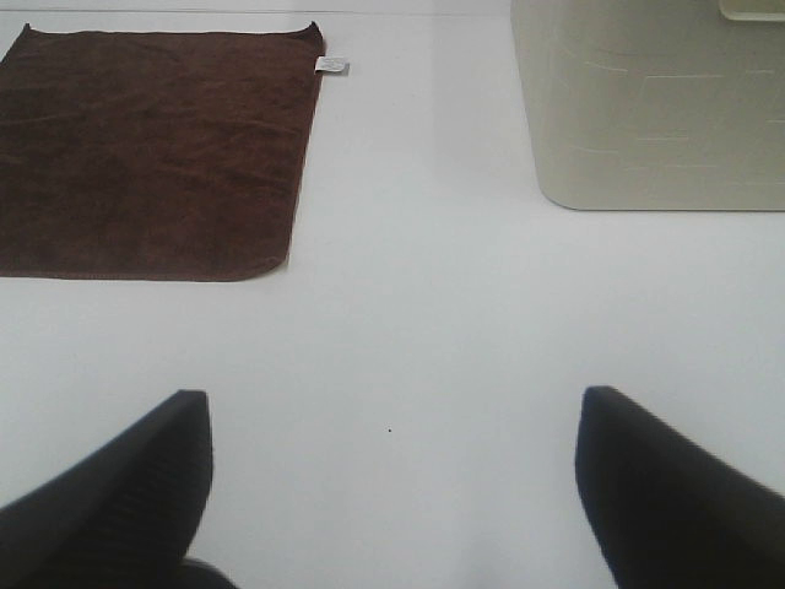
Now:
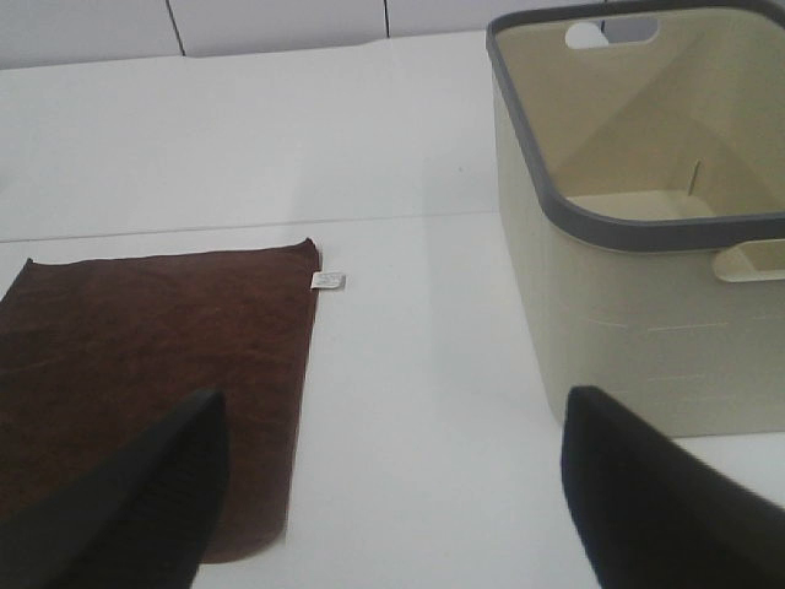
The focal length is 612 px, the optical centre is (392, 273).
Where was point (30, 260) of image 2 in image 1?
[27, 27]
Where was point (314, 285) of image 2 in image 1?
[318, 67]
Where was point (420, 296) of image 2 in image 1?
[422, 86]
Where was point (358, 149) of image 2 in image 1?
out of view
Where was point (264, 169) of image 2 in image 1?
out of view
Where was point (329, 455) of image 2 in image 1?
[329, 210]
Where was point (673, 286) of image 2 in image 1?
[678, 23]
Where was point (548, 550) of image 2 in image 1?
[525, 290]
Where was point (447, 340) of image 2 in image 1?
[446, 125]
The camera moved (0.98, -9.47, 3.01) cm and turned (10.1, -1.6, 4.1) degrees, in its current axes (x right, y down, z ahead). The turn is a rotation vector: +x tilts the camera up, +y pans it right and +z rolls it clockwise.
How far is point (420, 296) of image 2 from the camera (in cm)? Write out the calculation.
Same point in image 1: (422, 86)
Lens distortion: small
Corrected for the turn = (422, 86) rotated by (-10.1, 1.6, -4.1) degrees = (429, 197)
Shift in y = 197 − 296 = -99 px
Pixels from centre = 197 − 273 = -76 px
Depth = (focal length × move down − pixels from centre × move ahead) / shift = (612 × (-9.47) − (-76) × 3.01) / (-99) = (-5795.64 − (-228.76)) / (-99) = -5566.88 / (-99) = 56.2 cm
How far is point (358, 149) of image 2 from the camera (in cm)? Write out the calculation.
Same point in image 1: out of view, so can't triangulate
Depth by eye ≈ 76.6 cm
